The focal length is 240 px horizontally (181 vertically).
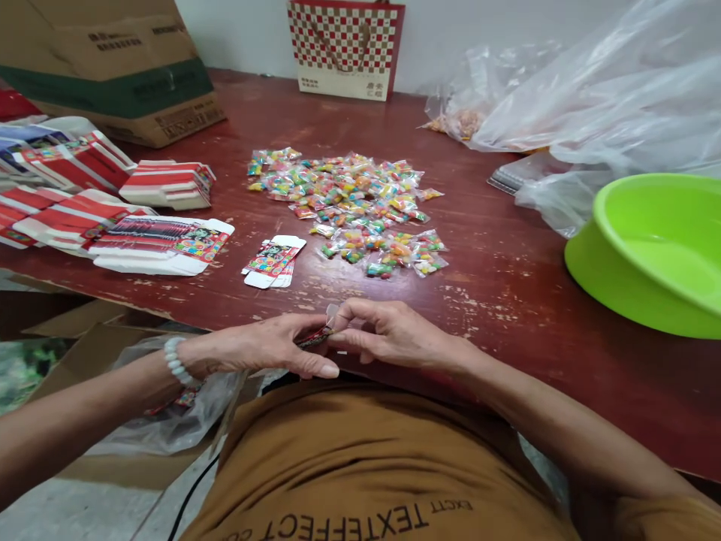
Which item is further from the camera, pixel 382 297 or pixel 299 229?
pixel 299 229

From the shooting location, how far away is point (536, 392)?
205 millimetres

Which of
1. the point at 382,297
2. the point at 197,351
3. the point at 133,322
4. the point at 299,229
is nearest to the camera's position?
the point at 197,351

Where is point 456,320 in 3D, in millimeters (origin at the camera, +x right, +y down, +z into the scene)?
(141, 99, 354)

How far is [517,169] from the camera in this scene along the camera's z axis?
0.534 meters

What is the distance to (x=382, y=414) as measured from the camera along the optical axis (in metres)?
0.244

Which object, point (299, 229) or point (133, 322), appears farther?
point (133, 322)

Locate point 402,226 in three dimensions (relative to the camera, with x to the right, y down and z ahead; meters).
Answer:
(0.082, -0.116, 0.464)

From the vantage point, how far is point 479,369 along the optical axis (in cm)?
20.4

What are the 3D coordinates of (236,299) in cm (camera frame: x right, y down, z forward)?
(-19.0, 5.7, 36.1)

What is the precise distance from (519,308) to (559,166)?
508mm

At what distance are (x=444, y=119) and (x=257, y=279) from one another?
2.599ft

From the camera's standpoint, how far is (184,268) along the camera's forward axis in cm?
37.6

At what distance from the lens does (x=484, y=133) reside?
51.5 cm

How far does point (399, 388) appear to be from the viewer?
11.76 inches

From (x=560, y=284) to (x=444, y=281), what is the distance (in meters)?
0.199

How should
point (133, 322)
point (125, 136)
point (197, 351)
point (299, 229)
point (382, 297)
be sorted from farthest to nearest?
1. point (133, 322)
2. point (125, 136)
3. point (299, 229)
4. point (382, 297)
5. point (197, 351)

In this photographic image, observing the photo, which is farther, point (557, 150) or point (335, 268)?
point (557, 150)

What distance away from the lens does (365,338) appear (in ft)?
0.761

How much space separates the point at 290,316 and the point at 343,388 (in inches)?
6.09

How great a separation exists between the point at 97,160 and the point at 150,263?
289 millimetres

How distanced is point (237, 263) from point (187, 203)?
20.5cm

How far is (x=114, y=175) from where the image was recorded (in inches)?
17.18
